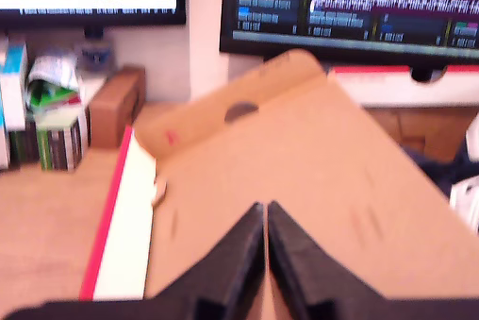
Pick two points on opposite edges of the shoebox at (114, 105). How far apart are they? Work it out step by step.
Physical size: about 5.9 cm
Edges: (95, 94), (134, 117)
Apparent size = sqrt((134 - 95)^2 + (117 - 94)^2) = 45 px
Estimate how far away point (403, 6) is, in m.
0.46
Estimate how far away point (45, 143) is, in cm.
43.6
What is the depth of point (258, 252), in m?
0.11
